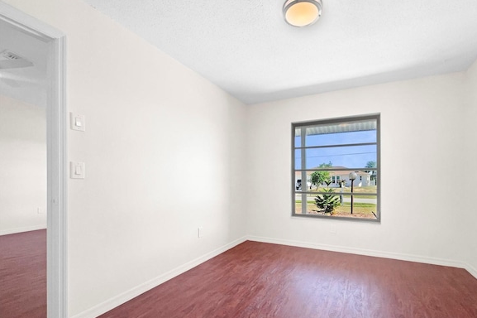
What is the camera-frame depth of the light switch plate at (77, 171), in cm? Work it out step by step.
Edges: (77, 162), (77, 179)
Real size across the line of sight ≈ 13.5 cm
Apparent size = 179 - 162 = 17 px
Focal length ≈ 220 px
Depth = focal length · real size / apparent size = 220 · 13.5 / 17 = 174.7 cm
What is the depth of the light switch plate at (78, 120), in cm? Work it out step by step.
Edges: (76, 113), (76, 130)
Real size across the line of sight ≈ 13.6 cm
Apparent size = 130 - 113 = 17 px
Depth = focal length · real size / apparent size = 220 · 13.6 / 17 = 176.0 cm
